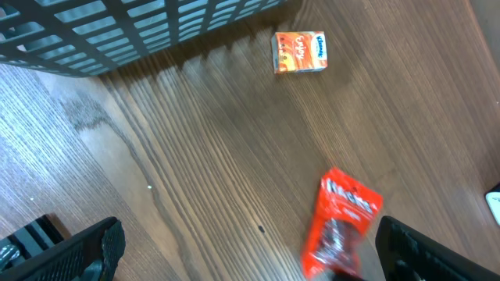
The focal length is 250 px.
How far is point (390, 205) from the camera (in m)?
0.415
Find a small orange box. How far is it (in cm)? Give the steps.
Pixel: (299, 47)
Edge pixels: (273, 53), (326, 50)
Size in pixels = √((326 - 273)² + (53 - 50)²) = 53 px
True size ≈ 7.6 cm
Depth = focal length × true size / size in pixels = 250 × 7.6 / 53 = 35.8 cm
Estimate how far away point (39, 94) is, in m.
0.303
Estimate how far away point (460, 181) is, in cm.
44.6
